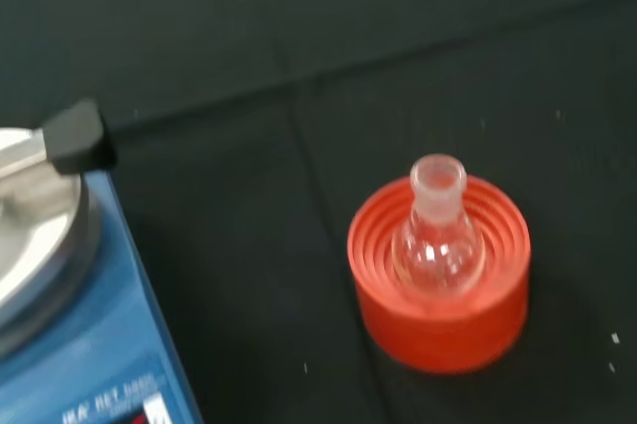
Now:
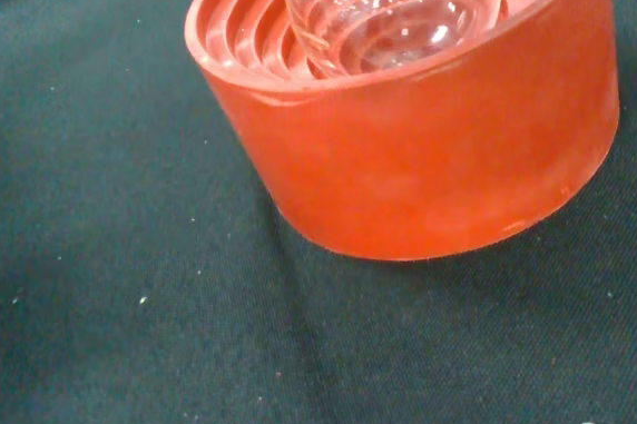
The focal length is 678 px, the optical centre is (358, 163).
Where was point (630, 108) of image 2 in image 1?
[531, 312]
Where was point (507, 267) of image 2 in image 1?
[470, 383]
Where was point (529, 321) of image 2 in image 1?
[476, 409]
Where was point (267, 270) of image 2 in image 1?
[364, 364]
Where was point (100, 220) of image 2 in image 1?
[273, 318]
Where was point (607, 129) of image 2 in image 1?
[519, 326]
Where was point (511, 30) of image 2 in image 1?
[487, 308]
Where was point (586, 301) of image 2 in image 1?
[498, 404]
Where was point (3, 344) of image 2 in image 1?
[236, 380]
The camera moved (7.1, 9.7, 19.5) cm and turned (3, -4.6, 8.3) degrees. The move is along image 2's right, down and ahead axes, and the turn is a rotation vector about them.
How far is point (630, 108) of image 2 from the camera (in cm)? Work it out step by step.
Same point in image 1: (531, 312)
Lens distortion: small
Corrected for the turn = (531, 312) rotated by (-3, 4.6, -8.3) degrees = (616, 322)
Disparity in y = 322 - 108 = 214 px
Pixels from centre = 322 - 163 = 159 px
Depth = (focal length · move down - pixels from centre · move ahead) / disparity = (678 · 9.7 - 159 · 19.5) / 214 = (6576.6 - 3100.5) / 214 = 3476.1 / 214 = 16.2 cm
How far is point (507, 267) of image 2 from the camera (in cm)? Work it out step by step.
Same point in image 1: (470, 383)
Lens distortion: small
Corrected for the turn = (470, 383) rotated by (-3, 4.6, -8.3) degrees = (564, 404)
Disparity in y = 404 - 267 = 137 px
Pixels from centre = 404 - 163 = 241 px
Depth = (focal length · move down - pixels from centre · move ahead) / disparity = (678 · 9.7 - 241 · 19.5) / 137 = (6576.6 - 4699.5) / 137 = 1877.1 / 137 = 13.7 cm
